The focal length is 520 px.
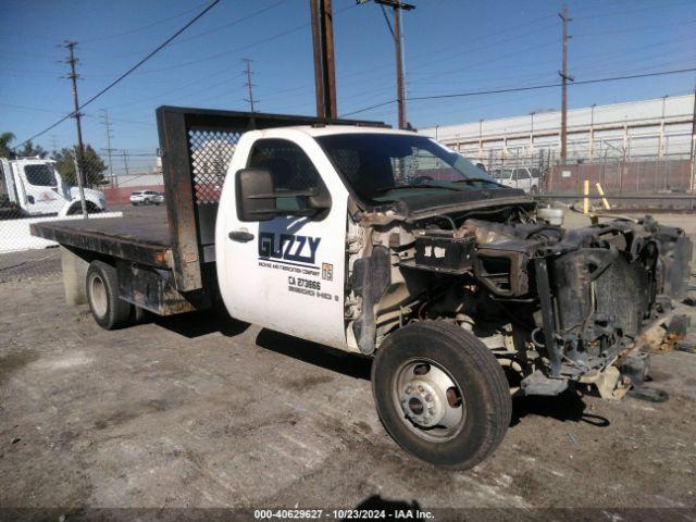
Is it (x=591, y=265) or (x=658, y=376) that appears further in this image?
(x=658, y=376)

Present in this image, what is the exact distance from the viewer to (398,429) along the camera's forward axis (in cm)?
333

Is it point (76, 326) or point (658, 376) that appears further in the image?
point (76, 326)

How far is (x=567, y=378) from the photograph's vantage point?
9.62 feet

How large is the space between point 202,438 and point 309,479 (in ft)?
3.05

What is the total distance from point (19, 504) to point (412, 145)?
3.77 meters

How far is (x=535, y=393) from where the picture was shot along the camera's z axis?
10.6 ft

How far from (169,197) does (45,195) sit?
17821 millimetres

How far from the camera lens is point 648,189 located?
1172 inches

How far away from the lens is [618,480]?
3.03 metres

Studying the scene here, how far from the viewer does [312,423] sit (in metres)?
3.81

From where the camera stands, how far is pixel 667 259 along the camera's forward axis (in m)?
3.58

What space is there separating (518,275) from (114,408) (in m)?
3.28

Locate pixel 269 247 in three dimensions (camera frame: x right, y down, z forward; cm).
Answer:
(-60, -10, 399)

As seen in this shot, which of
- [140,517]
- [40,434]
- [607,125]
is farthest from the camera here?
[607,125]

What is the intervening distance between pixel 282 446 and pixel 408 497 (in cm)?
97

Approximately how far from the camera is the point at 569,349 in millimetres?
2928

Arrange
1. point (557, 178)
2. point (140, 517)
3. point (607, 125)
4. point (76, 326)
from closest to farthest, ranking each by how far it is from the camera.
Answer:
point (140, 517) → point (76, 326) → point (557, 178) → point (607, 125)

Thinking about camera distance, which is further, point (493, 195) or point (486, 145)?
point (486, 145)

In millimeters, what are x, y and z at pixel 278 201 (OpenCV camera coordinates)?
(-536, -460, 4074)

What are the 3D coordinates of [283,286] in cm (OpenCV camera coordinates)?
(-48, 19, 391)

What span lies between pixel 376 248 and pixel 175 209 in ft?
6.56

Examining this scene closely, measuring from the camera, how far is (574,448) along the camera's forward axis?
11.1 feet
